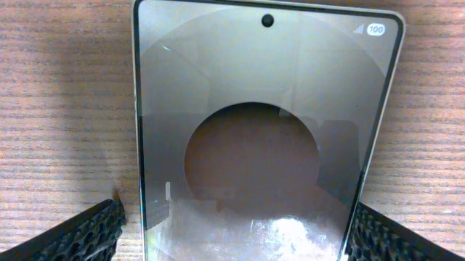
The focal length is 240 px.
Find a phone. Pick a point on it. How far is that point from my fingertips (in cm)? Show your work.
Where the fingertips would meet: pixel (231, 214), depth ≈ 9.5 cm
Phone: pixel (264, 73), depth ≈ 7.9 cm
Forward = object depth - fingertip depth = 7.9 - 9.5 = -1.6 cm
Right of the fingertips ≈ 1.1 cm
Down from the fingertips ≈ -5.3 cm
Distance = sqrt(forward^2 + right^2 + down^2) = sqrt((-1.6)^2 + 1.1^2 + (-5.3)^2) = 5.6 cm
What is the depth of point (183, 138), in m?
0.086
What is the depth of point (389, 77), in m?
0.080
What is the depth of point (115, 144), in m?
0.088
